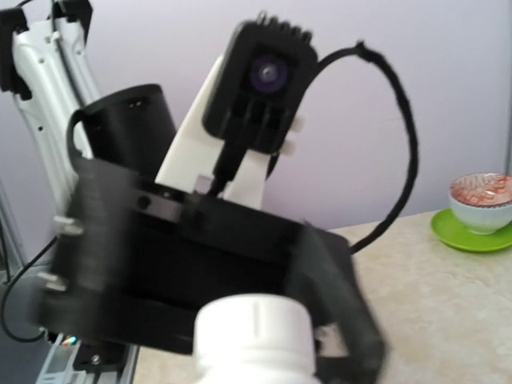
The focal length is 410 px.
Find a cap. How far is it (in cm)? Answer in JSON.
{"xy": [252, 331], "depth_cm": 8.6}
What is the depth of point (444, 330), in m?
0.458
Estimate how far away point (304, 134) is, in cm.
71.3
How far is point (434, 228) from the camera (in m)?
0.661
